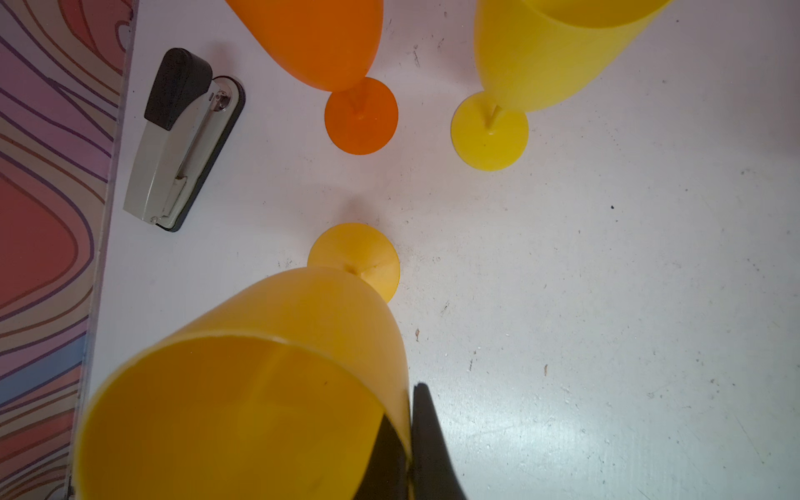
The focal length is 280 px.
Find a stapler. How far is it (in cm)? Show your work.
Location: (196, 105)
Opposite edges: (133, 214), (211, 68)
Size in pixels = sqrt((211 - 133)^2 + (214 - 68)^2) = 166 px
True size: about 14.3 cm
Depth = focal length * true size / size in pixels = 280 * 14.3 / 166 = 24.1 cm
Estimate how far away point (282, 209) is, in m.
0.284
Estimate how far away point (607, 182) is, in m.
0.269
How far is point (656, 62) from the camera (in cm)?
27.4
